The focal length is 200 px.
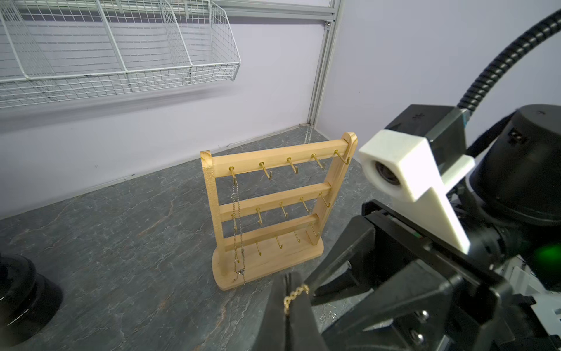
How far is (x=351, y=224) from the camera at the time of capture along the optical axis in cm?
15.8

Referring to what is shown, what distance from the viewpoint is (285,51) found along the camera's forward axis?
0.697 meters

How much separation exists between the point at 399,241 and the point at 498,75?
105 millimetres

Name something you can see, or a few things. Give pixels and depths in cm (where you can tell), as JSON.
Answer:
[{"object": "light wooden jewelry display stand", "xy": [274, 199], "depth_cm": 33.4}, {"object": "thin silvery chain", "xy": [235, 212]}]

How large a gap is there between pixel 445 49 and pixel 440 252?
24.69 inches

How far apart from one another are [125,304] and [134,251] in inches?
3.94

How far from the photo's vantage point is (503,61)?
4.23 inches

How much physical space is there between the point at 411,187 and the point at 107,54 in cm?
61.5

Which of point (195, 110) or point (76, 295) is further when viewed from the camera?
point (195, 110)

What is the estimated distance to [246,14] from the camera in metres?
0.532

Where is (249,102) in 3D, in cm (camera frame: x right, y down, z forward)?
(-12.0, -23.9, 71.7)

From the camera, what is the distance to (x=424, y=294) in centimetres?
10.0

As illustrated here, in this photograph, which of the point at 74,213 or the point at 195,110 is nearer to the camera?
the point at 74,213

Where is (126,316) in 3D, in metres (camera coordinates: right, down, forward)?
(-0.276, 0.236, 0.345)

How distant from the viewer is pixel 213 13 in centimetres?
49.4

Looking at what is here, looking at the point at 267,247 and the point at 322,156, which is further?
the point at 267,247

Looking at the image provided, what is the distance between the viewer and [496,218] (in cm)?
12.8

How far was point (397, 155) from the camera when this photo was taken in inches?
3.80
